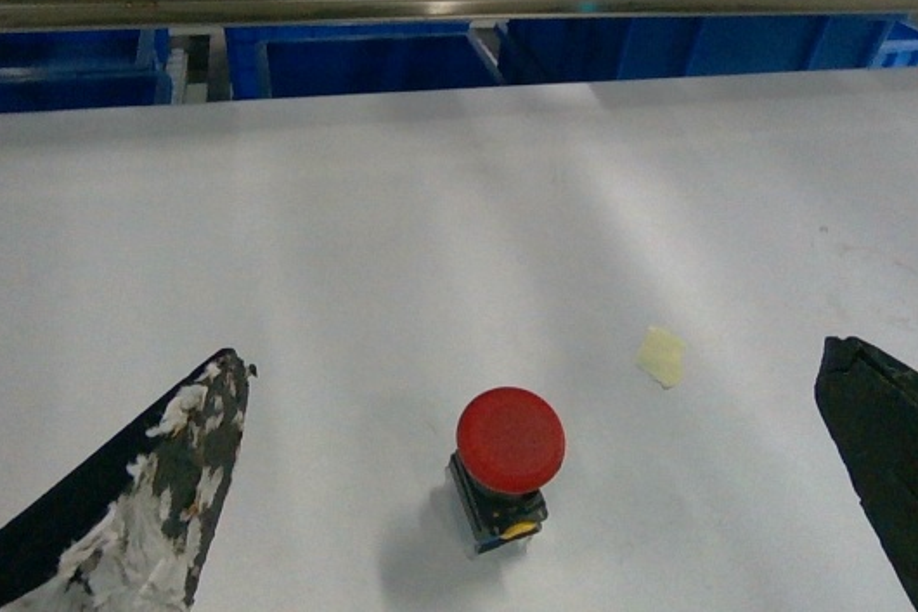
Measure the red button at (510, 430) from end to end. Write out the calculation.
True size ≈ 3.7 cm
Opposite edges: (510, 387), (510, 494)
Size in pixels = 494 − 387 = 107 px
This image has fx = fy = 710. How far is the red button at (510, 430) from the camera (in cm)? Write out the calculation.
Distance from the camera = focal length × true size ÷ size in pixels = 710 × 3.7 ÷ 107 = 24.6 cm
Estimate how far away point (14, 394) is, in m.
0.30
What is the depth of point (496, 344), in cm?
35.6
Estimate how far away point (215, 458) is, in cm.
8.9
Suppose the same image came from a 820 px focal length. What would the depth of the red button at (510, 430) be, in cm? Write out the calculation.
Distance from the camera = focal length × true size ÷ size in pixels = 820 × 3.7 ÷ 107 = 28.4 cm
